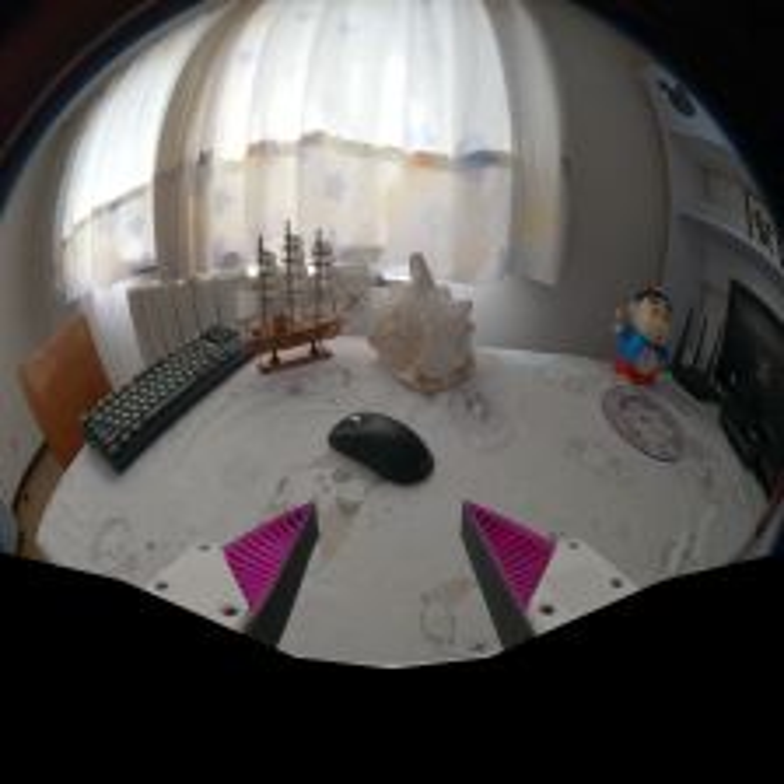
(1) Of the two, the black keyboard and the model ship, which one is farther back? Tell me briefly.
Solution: The model ship, by depth.
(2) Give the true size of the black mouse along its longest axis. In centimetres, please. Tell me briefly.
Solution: Looks like 11.6 cm.
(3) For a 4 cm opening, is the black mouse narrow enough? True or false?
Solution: false
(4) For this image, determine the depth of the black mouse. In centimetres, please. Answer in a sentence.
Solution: The depth is 31.9 cm.
